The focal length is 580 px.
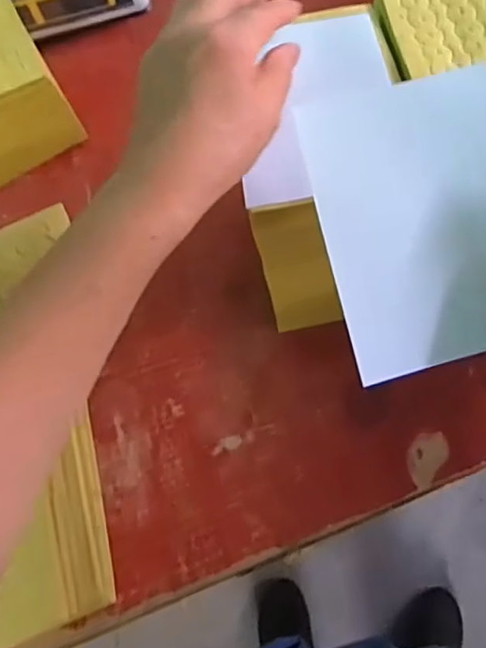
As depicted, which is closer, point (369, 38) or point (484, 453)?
point (369, 38)

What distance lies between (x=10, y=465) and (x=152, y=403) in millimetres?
252

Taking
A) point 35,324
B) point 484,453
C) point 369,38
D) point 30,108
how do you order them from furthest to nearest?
point 30,108
point 484,453
point 369,38
point 35,324

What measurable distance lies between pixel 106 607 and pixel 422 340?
13.36 inches

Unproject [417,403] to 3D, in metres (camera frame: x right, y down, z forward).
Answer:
(0.153, 0.066, 0.513)

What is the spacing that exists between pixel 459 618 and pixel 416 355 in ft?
3.610

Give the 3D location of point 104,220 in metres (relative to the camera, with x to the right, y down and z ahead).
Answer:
(-0.062, -0.050, 0.277)

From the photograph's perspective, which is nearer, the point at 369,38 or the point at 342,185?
the point at 342,185

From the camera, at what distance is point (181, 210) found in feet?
0.931

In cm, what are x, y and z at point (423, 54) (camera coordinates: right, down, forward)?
(12.5, -18.7, 36.4)

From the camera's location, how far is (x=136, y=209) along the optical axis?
0.898 ft

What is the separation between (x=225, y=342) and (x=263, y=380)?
4.9cm

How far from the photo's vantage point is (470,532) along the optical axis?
4.142 feet

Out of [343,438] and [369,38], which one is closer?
[369,38]

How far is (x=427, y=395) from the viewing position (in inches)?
20.11

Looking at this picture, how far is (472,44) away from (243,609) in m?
1.196

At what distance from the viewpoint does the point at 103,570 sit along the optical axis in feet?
1.672

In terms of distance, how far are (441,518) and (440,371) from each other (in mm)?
893

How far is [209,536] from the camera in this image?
514 millimetres

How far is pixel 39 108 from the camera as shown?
57.1cm

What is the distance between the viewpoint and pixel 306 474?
0.516m

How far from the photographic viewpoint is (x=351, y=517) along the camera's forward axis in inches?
19.72

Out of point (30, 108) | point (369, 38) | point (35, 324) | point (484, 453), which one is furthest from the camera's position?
point (30, 108)
